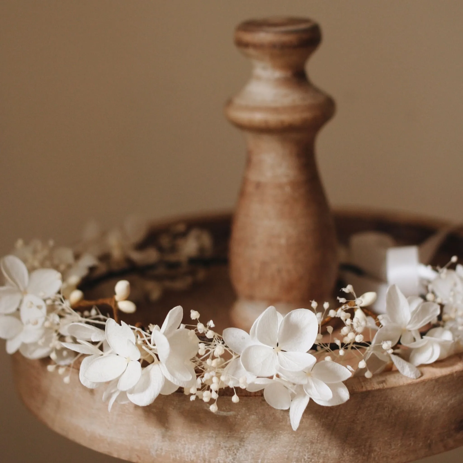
How far back from the lens is the white hydrangea flower at pixel (167,361), in millimeters? Just the number. 373
Which lies at the greater depth: the cluster of tiny buds at pixel (211,365) or the wooden candlestick? wooden candlestick
Is the white ribbon out past 200 mm from the camera? (yes/no) yes
